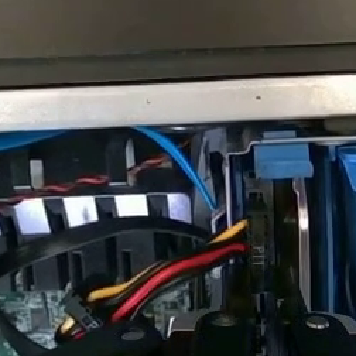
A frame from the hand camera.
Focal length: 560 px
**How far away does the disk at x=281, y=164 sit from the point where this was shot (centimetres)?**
Somewhere near 15.6 cm.

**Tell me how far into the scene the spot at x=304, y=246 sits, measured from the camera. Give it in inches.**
Around 6.8 in.

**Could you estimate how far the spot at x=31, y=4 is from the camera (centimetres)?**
14.0 cm or so.

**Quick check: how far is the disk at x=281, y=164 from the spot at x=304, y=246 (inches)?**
Straight line: 1.2 in.

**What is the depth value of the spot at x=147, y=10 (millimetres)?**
It's 139 mm away.

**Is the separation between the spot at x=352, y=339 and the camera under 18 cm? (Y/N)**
Y.

